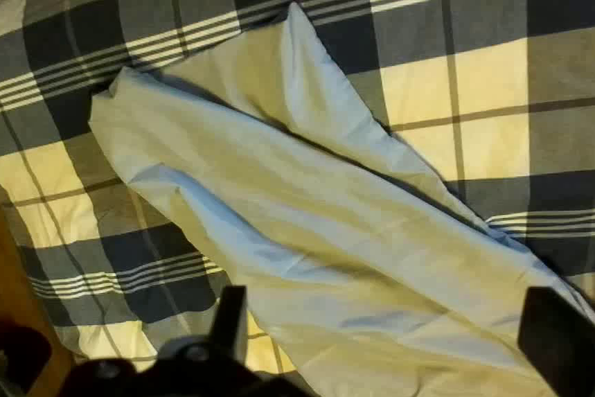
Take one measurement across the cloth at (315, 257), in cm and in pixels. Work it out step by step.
Actual span ≈ 32.3 cm
Edges: (255, 316), (419, 157)
Span in pixels = √((419 − 255)² + (316 − 157)²) = 228 px
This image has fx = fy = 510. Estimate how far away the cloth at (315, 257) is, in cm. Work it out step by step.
Distance from the camera = focal length × actual span ÷ span in pixels = 510 × 32.3 ÷ 228 = 72.2 cm
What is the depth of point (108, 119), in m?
0.653
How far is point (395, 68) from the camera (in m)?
0.589
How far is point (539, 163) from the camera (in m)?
0.607
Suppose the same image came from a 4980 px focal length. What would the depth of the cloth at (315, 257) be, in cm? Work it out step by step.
Distance from the camera = focal length × actual span ÷ span in pixels = 4980 × 32.3 ÷ 228 = 705.5 cm
